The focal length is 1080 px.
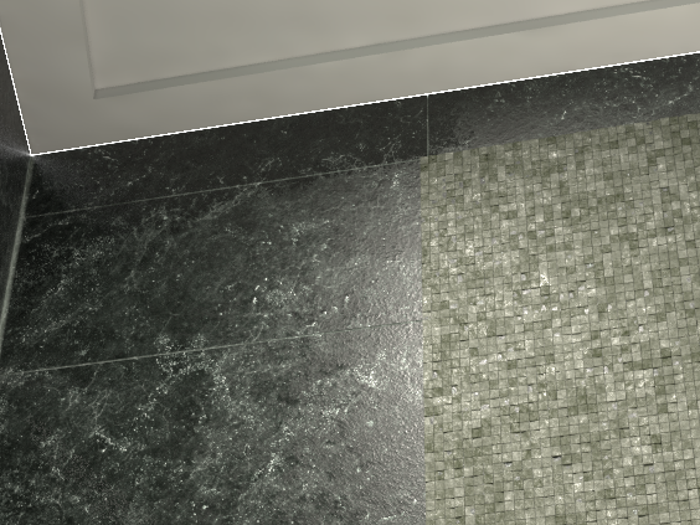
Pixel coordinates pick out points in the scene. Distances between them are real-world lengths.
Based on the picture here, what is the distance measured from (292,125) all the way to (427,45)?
43 centimetres

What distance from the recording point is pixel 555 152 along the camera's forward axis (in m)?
2.48

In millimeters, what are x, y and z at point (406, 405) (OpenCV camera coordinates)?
(118, 303, 2319)

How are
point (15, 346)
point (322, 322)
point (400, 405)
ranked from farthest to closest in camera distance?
point (15, 346) > point (322, 322) > point (400, 405)

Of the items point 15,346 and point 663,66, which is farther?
point 15,346

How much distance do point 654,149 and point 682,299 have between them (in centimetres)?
39

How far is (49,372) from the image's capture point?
2676mm

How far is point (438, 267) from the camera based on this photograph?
2.45 meters

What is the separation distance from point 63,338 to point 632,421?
1.35 metres

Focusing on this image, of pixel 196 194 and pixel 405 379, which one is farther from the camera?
pixel 196 194

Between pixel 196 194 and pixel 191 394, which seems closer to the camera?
pixel 191 394

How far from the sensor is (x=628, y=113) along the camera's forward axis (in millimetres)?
2469

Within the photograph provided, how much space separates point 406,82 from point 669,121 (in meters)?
0.64

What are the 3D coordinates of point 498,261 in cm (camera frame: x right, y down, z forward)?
(33, 0, 241)

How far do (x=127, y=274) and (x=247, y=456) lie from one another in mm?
591

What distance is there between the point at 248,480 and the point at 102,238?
0.78 m

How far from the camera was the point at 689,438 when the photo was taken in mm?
2063

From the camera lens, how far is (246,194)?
2731 millimetres

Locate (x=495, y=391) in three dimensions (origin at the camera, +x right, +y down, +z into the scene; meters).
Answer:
(0.30, 0.27, 2.26)

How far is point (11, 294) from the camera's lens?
2.82 meters

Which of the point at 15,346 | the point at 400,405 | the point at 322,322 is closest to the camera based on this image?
the point at 400,405

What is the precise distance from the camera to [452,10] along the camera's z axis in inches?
97.3

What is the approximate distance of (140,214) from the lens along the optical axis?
9.22ft
